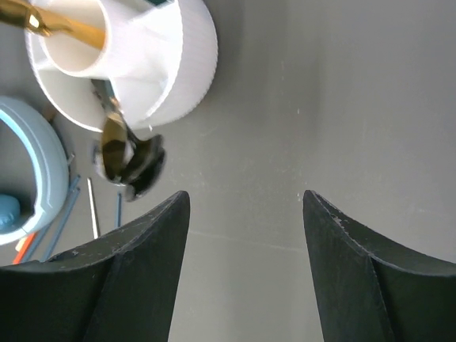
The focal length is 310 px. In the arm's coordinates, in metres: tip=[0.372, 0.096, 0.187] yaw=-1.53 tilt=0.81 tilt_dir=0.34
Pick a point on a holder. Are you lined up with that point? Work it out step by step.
Holder: pixel (159, 55)
Spot straight below the gripper: (296, 157)
Error right in the picture ≈ -0.113 m
Error up in the picture ≈ 0.093 m
Picture right, in the arm's axes = (cos(yaw), sin(yaw)) = (cos(-1.53), sin(-1.53)) = (0.041, -0.999)
Picture up, in the arm's axes = (-sin(yaw), cos(yaw)) = (0.999, 0.041)
Move = error right * picture right + error up * picture up = -0.113 * (0.041, -0.999) + 0.093 * (0.999, 0.041) = (0.088, 0.117) m
Target = tip + move = (0.372, 0.096) + (0.088, 0.117) = (0.460, 0.213) m
Length of the move = sqrt(0.088^2 + 0.117^2) = 0.146 m
Lined up (within 0.02 m)? 0.146 >= 0.02, so no
